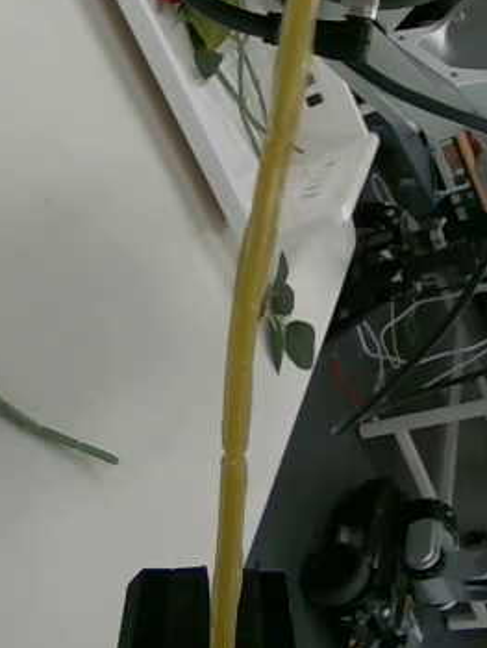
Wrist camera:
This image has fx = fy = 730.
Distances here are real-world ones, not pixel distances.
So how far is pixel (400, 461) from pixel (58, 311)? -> around 2876 mm
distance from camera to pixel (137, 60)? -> around 642 mm
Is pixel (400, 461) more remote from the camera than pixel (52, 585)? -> yes
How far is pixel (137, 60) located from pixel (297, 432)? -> around 1907 mm
